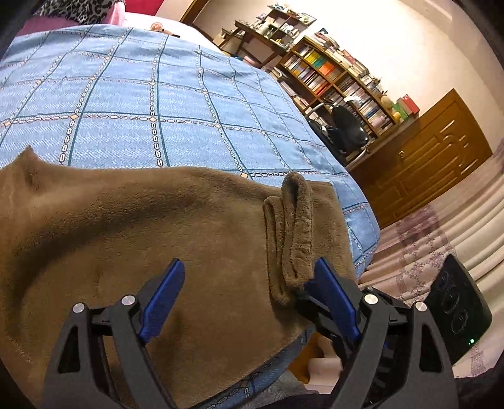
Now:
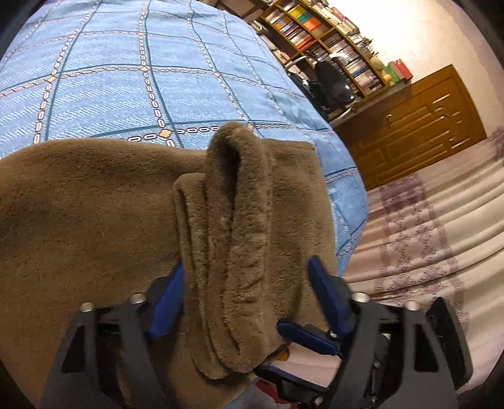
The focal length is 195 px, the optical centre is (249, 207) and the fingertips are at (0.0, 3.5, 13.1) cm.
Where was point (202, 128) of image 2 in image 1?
[263, 174]
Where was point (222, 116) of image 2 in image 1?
[273, 166]
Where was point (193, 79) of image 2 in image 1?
[249, 136]
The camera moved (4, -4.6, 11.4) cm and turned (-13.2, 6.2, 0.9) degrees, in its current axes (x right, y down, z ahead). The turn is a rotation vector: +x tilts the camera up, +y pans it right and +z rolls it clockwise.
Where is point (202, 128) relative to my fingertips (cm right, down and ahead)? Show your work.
Same point in image 1: (263, 174)
Lens distortion: too large to triangulate
Depth ≈ 20.1 cm
Right of the camera ≈ -5.4 cm
Down from the camera ≈ -8.9 cm
From the fingertips = (right, down, depth) - fingertips = (-5.4, -8.9, 20.1) - (0.0, 3.5, 13.1) = (-5.4, -12.4, 7.0) cm
Is that point where the fingertips would close? no
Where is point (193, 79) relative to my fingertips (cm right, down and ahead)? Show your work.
Same point in image 1: (249, 136)
Lens distortion: too large to triangulate
Depth ≈ 23.0 cm
Right of the camera ≈ -8.3 cm
Down from the camera ≈ -18.8 cm
From the fingertips = (right, down, depth) - fingertips = (-8.3, -18.8, 23.0) - (0.0, 3.5, 13.1) = (-8.3, -22.3, 9.9) cm
Is that point where the fingertips would close? no
